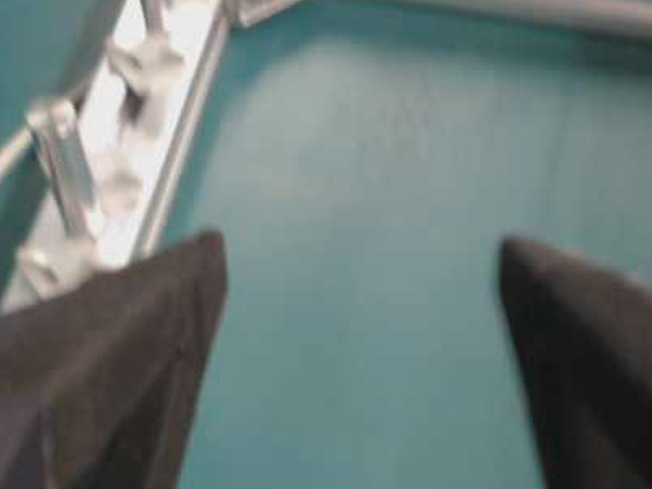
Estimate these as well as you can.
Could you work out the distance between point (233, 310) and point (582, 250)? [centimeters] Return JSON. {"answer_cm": 12}
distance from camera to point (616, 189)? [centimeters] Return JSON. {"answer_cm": 35}
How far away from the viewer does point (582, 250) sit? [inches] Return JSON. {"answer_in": 13}
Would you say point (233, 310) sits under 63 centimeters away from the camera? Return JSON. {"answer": true}
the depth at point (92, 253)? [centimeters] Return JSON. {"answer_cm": 29}
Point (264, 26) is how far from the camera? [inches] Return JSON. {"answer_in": 15}
